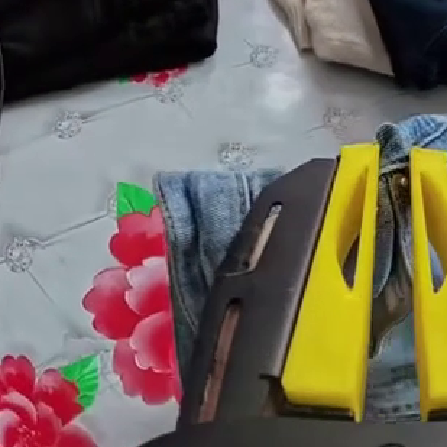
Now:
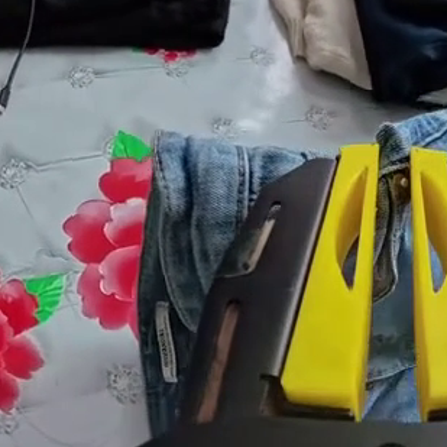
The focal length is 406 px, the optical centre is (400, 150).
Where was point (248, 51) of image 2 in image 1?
[246, 54]
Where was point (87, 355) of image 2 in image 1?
[138, 433]
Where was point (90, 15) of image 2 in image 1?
[63, 53]
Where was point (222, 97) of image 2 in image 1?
[225, 117]
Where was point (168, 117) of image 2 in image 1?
[169, 155]
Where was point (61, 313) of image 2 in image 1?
[103, 395]
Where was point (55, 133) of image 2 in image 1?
[54, 198]
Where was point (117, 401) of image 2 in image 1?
out of view
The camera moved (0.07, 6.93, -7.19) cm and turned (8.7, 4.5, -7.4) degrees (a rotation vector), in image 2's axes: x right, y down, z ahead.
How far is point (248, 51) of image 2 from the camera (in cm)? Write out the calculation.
Match in image 1: (246, 54)
Lens distortion: too large to triangulate
Depth ≈ 56.8 cm
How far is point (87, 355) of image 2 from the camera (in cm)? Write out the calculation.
Match in image 1: (138, 433)
Lens distortion: too large to triangulate
Depth ≈ 27.7 cm
